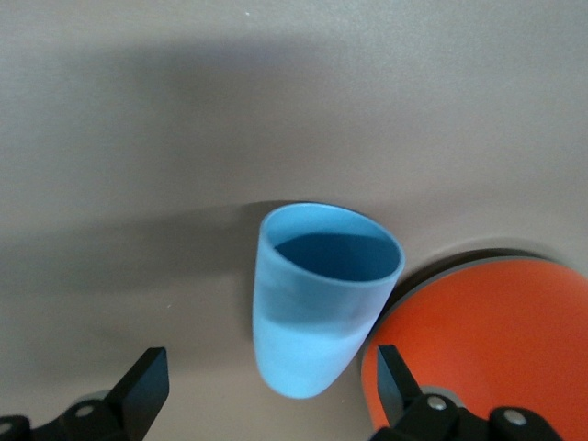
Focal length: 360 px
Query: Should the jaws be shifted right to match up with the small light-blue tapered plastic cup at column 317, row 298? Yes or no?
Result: Yes.
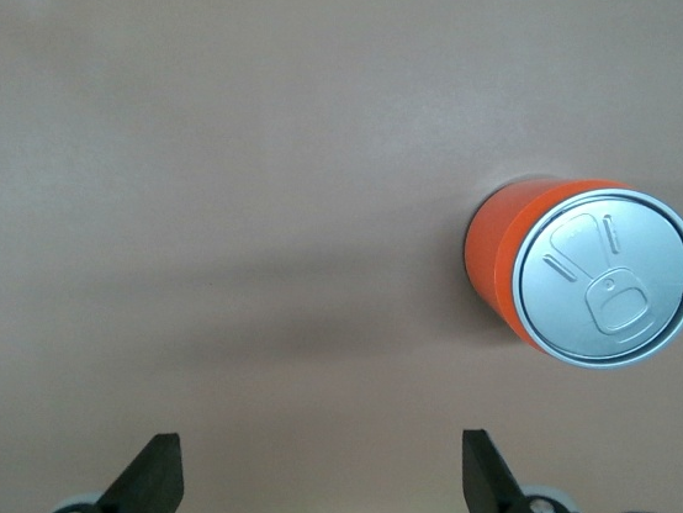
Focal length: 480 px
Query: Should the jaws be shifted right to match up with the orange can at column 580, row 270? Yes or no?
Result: Yes.
